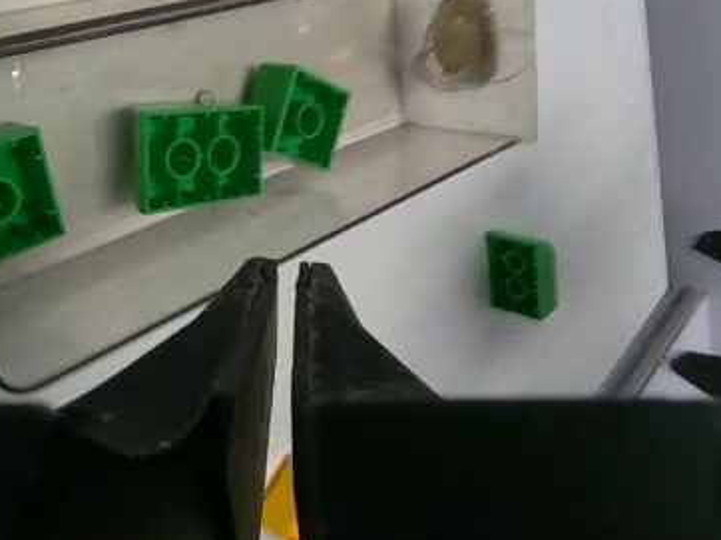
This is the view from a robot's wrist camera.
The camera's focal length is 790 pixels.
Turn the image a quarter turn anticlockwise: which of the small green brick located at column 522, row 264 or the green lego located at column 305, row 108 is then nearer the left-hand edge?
The green lego.

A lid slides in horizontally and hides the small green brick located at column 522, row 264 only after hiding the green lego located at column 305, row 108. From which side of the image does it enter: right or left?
Left.

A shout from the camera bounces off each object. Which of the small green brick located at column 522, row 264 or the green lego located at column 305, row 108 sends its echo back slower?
The small green brick.

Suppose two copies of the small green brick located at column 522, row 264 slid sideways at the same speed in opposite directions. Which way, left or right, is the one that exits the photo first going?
Right.

